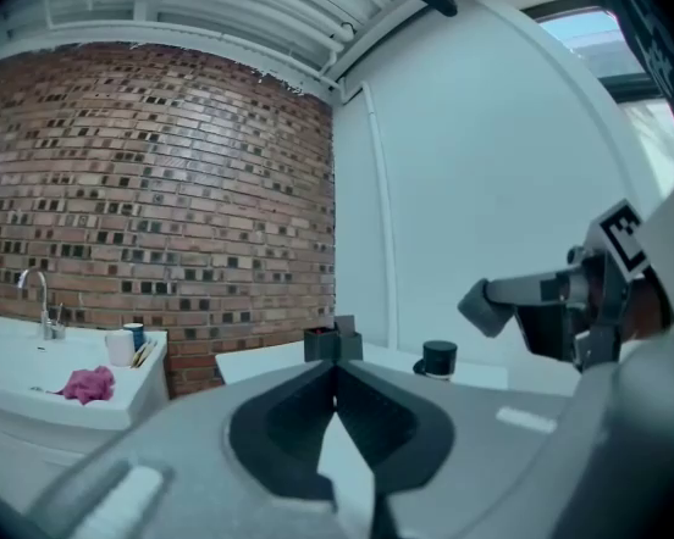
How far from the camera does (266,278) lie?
2.667 ft

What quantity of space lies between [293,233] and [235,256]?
0.319 meters

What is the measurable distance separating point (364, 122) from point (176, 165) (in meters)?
1.034

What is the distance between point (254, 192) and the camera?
0.796m

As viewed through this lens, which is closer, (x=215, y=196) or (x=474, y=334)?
(x=474, y=334)

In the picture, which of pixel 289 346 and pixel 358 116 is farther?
pixel 358 116

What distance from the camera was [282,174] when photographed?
0.897 metres

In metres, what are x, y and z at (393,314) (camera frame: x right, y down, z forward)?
(0.235, 0.183, 0.733)

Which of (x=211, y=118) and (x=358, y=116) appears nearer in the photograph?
(x=211, y=118)

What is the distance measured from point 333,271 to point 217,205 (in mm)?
692

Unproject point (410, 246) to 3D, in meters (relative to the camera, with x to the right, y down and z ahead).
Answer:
(0.301, -0.092, 0.722)

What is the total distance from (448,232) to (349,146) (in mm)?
824

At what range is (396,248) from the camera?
0.774 metres

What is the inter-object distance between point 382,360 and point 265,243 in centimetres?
70.2

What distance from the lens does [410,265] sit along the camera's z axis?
71.9 centimetres

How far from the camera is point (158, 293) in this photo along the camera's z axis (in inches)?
20.34

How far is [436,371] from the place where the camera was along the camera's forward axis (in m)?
0.139

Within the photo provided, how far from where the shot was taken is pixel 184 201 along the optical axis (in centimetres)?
59.4

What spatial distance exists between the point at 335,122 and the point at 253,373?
158.5 centimetres

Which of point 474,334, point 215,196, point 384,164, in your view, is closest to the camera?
point 474,334

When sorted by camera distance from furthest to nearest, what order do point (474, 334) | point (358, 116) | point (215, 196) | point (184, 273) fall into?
1. point (358, 116)
2. point (215, 196)
3. point (184, 273)
4. point (474, 334)

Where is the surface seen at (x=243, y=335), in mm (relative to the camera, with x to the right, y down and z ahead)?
(-405, 293, 719)

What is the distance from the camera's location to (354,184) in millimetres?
984
